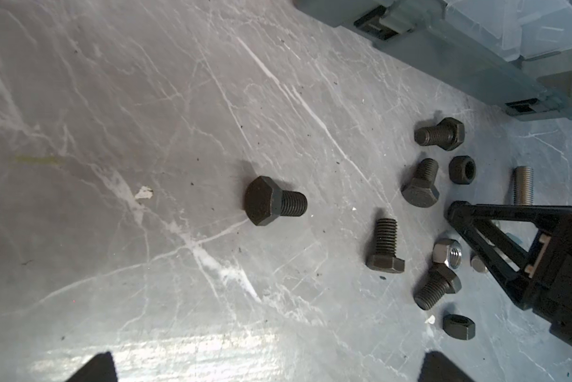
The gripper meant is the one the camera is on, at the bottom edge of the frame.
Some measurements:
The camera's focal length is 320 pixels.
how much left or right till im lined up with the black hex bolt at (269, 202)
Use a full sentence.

With respect to the gripper tips, the lateral displacement of the black hex bolt at (269, 202) is 2 mm right.

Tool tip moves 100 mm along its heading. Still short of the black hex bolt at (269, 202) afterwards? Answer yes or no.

no

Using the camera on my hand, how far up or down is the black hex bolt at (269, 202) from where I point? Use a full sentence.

In tool coordinates, the vertical delta from the gripper's pointing axis to the black hex bolt at (269, 202) is 11 mm up.

